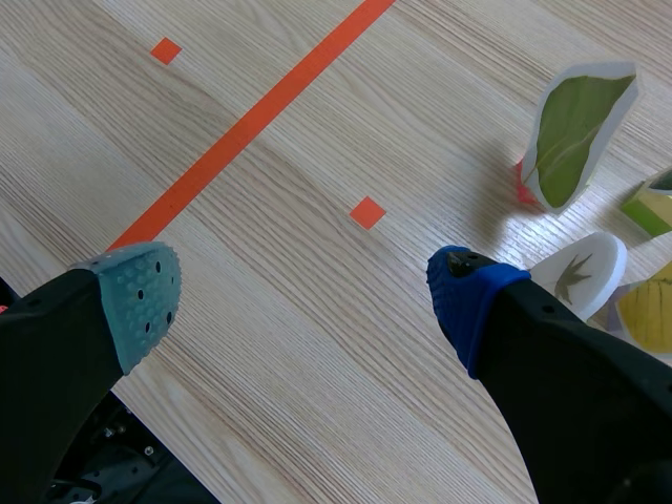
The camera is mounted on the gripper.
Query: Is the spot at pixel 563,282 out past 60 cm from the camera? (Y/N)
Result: N.
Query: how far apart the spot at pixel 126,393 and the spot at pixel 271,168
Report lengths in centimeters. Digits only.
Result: 19.0
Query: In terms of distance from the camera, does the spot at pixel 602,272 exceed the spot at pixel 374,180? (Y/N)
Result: N.
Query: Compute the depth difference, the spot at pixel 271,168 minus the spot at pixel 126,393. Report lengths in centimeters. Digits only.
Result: 4.4
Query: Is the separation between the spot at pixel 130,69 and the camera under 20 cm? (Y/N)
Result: N.
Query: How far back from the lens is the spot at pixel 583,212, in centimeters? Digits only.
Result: 31.9
